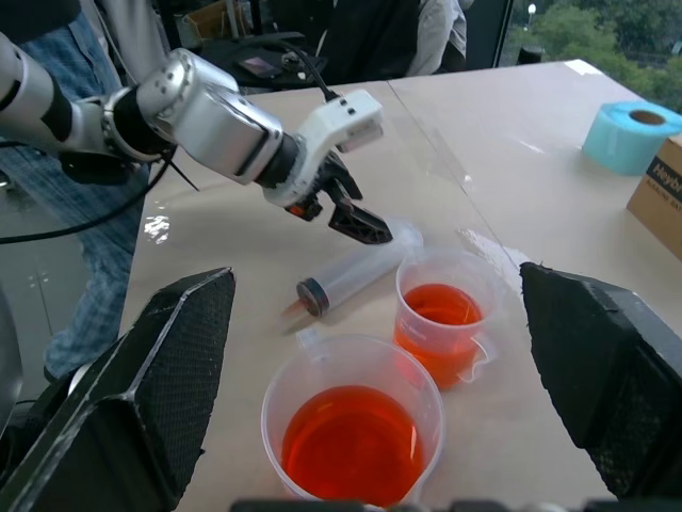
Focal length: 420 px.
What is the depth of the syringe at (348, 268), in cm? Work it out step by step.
True span: about 3.4 cm
Edges: (341, 258), (362, 288)
Span in the image = sqrt((362 - 341)^2 + (288 - 258)^2) = 37 px
Depth = focal length * true span / span in the image = 420 * 3.4 / 37 = 38.6 cm
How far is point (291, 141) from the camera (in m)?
0.348
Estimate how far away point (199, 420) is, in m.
0.078
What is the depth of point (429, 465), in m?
0.221
